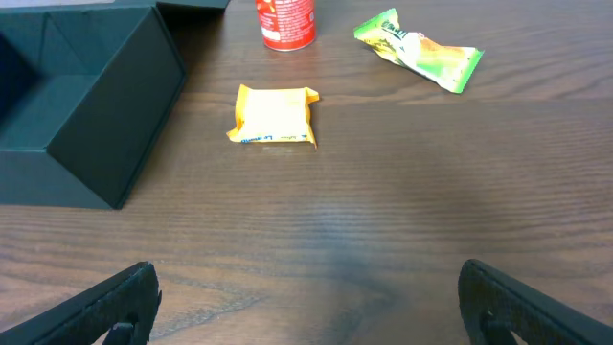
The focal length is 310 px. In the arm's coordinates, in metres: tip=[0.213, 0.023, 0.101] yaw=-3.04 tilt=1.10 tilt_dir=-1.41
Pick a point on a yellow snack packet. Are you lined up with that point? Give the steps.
Yellow snack packet: at (273, 111)
Where the gripper would land if lowered vertically: below the image
Offset right in the image ≈ -0.039 m
Offset up in the image ≈ 0.183 m
Image right, in the arm's axes = (cos(yaw), sin(yaw)) = (cos(-3.04), sin(-3.04)) = (-0.995, -0.101)
Image up, in the arm's axes = (-sin(yaw), cos(yaw)) = (0.101, -0.995)
Move = offset right × image right + offset up × image up = -0.039 × (-0.995, -0.101) + 0.183 × (0.101, -0.995) = (0.057, -0.178) m
Goal = tip + move = (0.213, 0.023) + (0.057, -0.178) = (0.270, -0.155) m
Length of the move = √(0.057² + (-0.178)²) = 0.187 m
Lined up (within 0.02 m)? 0.187 ≥ 0.02, so no
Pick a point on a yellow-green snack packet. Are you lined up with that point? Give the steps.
Yellow-green snack packet: at (443, 62)
Where the gripper would land if lowered vertically: below the image
Offset right in the image ≈ 0.125 m
Offset up in the image ≈ 0.241 m
Image right, in the arm's axes = (cos(yaw), sin(yaw)) = (cos(-3.04), sin(-3.04)) = (-0.995, -0.101)
Image up, in the arm's axes = (-sin(yaw), cos(yaw)) = (0.101, -0.995)
Move = offset right × image right + offset up × image up = 0.125 × (-0.995, -0.101) + 0.241 × (0.101, -0.995) = (-0.100, -0.252) m
Goal = tip + move = (0.213, 0.023) + (-0.100, -0.252) = (0.113, -0.229) m
Length of the move = √((-0.100)² + (-0.252)²) = 0.271 m
Lined up (within 0.02 m)? 0.271 ≥ 0.02, so no
